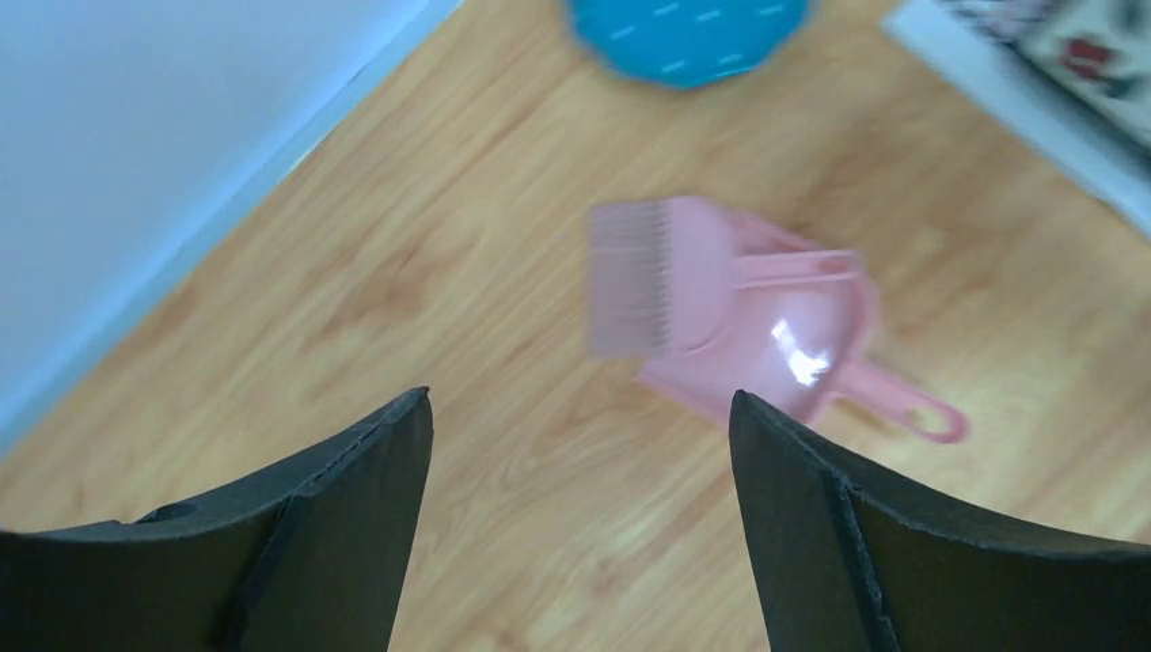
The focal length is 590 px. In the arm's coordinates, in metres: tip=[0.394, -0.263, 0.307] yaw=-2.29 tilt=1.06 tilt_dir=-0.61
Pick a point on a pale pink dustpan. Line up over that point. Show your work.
Pale pink dustpan: at (785, 353)
Where the gripper would land: (651, 418)
Offset right in the image ~ 0.097 m
Offset up in the image ~ 0.047 m
Image right, in the arm's axes = (cos(yaw), sin(yaw)) = (cos(-2.29), sin(-2.29)) = (-0.659, -0.752)
Image up, in the arm's axes = (-sin(yaw), cos(yaw)) = (0.752, -0.659)
Move = offset right * image right + offset up * image up = 0.097 * (-0.659, -0.752) + 0.047 * (0.752, -0.659) = (-0.029, -0.104) m
New position = tip + move = (0.394, -0.263) + (-0.029, -0.104) = (0.365, -0.367) m
Distance to move = sqrt((-0.029)**2 + (-0.104)**2) = 0.108 m
Lined up already (within 0.02 m)? 0.108 >= 0.02, so no
